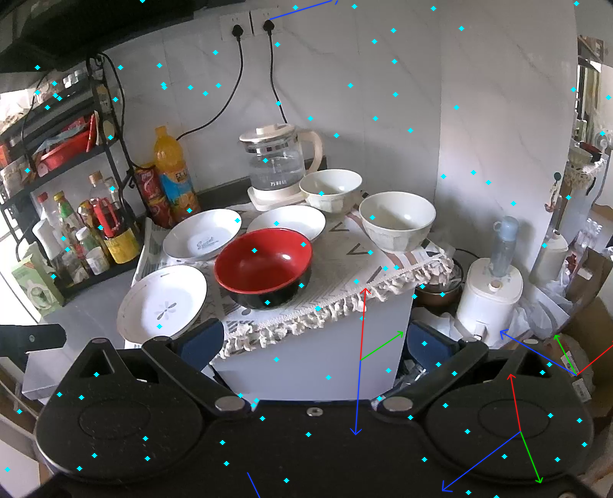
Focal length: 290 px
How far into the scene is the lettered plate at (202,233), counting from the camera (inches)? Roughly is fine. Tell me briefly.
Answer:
Looks like 27 inches.
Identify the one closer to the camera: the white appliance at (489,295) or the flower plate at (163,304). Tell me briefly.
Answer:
It looks like the flower plate is nearer.
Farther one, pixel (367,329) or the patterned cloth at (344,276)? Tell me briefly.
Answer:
Looks like pixel (367,329).
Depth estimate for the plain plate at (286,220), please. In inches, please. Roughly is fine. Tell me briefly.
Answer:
It's about 26 inches away.
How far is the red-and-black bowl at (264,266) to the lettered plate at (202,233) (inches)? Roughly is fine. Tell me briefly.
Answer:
Around 10 inches, point to point.
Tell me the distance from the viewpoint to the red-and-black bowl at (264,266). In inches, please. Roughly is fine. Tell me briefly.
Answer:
20 inches or so.
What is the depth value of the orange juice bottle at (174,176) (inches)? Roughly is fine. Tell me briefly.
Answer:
Maybe 26 inches.
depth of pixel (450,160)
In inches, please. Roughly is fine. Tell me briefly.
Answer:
I'd estimate 41 inches.
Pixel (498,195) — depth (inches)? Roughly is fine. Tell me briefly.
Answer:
The camera is 35 inches from pixel (498,195).
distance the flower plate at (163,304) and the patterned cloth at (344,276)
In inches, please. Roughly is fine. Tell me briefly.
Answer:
Roughly 14 inches in a straight line.
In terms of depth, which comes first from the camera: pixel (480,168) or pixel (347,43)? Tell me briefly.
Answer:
The nearer one is pixel (347,43).
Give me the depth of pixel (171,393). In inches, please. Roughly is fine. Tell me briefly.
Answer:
It's roughly 2 inches from the lens.
